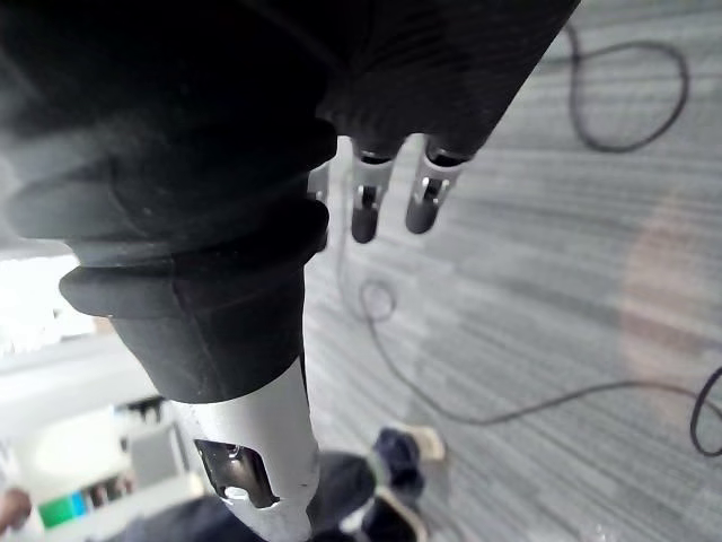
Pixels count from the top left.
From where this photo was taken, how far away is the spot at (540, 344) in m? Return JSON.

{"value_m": 0.655}

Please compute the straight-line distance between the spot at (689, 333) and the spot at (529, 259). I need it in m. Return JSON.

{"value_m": 0.252}

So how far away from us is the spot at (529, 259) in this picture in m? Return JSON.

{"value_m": 0.653}

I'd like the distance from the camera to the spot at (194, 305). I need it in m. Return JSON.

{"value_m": 0.052}

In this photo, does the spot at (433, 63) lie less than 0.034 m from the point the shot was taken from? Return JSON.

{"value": false}

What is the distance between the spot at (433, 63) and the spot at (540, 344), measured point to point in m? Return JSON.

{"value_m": 0.696}

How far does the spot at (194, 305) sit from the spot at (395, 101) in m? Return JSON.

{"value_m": 0.063}

